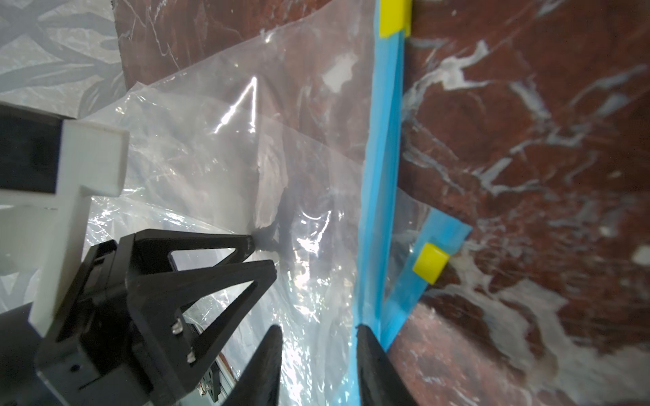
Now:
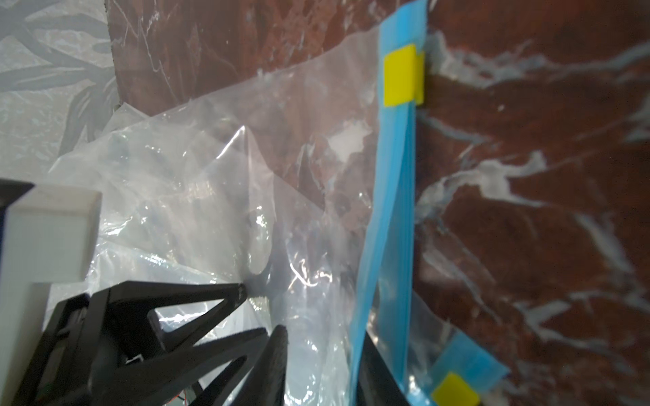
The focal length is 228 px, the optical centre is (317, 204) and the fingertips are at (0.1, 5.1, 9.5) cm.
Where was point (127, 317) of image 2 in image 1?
[150, 256]
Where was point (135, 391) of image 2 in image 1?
[165, 286]
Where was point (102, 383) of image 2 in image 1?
[136, 281]
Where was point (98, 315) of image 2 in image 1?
[127, 249]
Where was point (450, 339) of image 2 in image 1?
[426, 218]
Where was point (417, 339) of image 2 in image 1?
[401, 231]
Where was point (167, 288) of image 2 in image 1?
[184, 233]
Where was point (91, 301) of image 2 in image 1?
[119, 245]
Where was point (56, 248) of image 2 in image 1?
[101, 160]
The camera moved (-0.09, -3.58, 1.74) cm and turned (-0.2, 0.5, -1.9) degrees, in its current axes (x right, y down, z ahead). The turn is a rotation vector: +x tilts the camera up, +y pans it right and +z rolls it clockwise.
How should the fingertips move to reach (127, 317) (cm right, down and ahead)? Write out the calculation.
In image 1: (150, 256)
Lens distortion: small
With the camera's turn undone = (150, 256) rotated by (0.2, -0.5, 1.9) degrees = (145, 250)
Parallax in y = 250 - 317 = -67 px
Pixels from centre = 250 - 204 = 46 px
Depth = (focal length * move down - pixels from centre * move ahead) / parallax = (228 * (-3.58) - 46 * 1.74) / (-67) = (-816.24 - 80.04) / (-67) = -896.28 / (-67) = 13.4 cm
Right of the camera ≈ -11.2 cm
Down from the camera ≈ 6.2 cm
From the fingertips = (right, down, depth) - fingertips = (-11.2, 6.2, 13.4) - (0.1, 5.1, 9.5) = (-11.3, 1.1, 3.9) cm
Would closing now pinch that exact spot? no
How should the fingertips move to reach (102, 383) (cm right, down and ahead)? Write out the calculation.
In image 1: (136, 281)
Lens distortion: small
With the camera's turn undone = (136, 281) rotated by (0.2, -0.5, 1.9) degrees = (130, 275)
Parallax in y = 275 - 383 = -108 px
Pixels from centre = 275 - 204 = 71 px
Depth = (focal length * move down - pixels from centre * move ahead) / parallax = (228 * (-3.58) - 71 * 1.74) / (-108) = (-816.24 - 123.54) / (-108) = -939.78 / (-108) = 8.7 cm
Right of the camera ≈ -8.2 cm
Down from the camera ≈ 6.4 cm
From the fingertips = (right, down, depth) - fingertips = (-8.2, 6.4, 8.7) - (0.1, 5.1, 9.5) = (-8.3, 1.3, -0.8) cm
Would closing now pinch that exact spot? no
